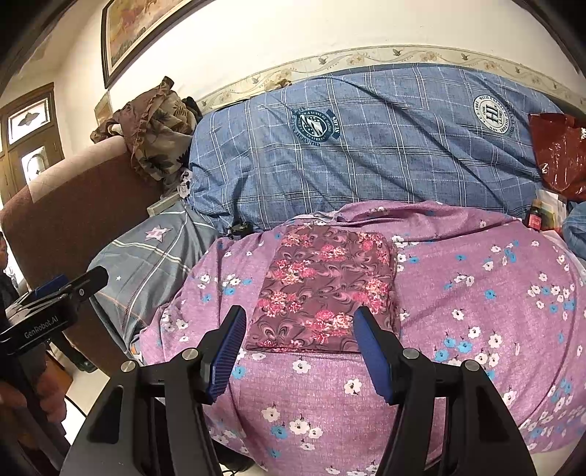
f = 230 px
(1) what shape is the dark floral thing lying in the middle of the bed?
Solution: it's roughly rectangular with softly rounded corners.
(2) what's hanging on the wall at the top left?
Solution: a dark-framed picture
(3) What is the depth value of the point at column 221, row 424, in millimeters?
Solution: The point at column 221, row 424 is at a depth of 259 millimetres.
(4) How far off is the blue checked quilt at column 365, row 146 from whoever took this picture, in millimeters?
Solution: The z-distance from the camera to the blue checked quilt at column 365, row 146 is 530 millimetres.
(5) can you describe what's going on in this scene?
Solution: it's a room with a bed covered in fabric with small white and blue flowers, and a large blue checked cloth along the back. there's a brown padded piece of furniture with a bundled cloth on top at the left, and a framed picture on the wall. black gripper fingers stick up at the bottom of the view.
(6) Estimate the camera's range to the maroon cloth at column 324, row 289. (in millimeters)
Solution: The range from the camera to the maroon cloth at column 324, row 289 is 347 millimetres.
